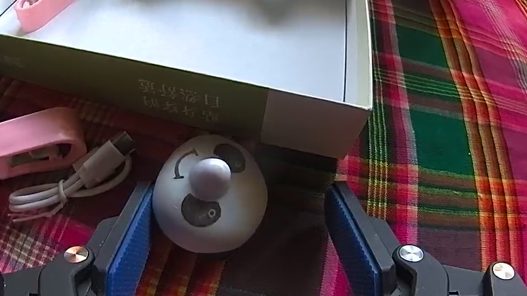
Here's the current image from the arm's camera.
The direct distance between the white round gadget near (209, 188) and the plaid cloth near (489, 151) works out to 150 mm.
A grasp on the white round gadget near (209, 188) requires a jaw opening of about 39 mm.
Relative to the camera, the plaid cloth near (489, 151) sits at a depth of 144 mm.
